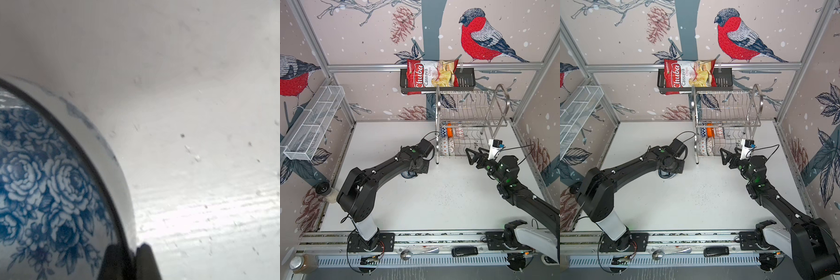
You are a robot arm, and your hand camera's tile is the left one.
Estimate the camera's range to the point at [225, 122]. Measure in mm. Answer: 174 mm
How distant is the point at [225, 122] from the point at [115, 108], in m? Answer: 0.063 m
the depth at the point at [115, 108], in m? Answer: 0.169 m
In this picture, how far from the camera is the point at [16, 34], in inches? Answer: 6.1 in
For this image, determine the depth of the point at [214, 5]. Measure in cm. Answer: 15.7 cm
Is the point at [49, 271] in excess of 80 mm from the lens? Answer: yep
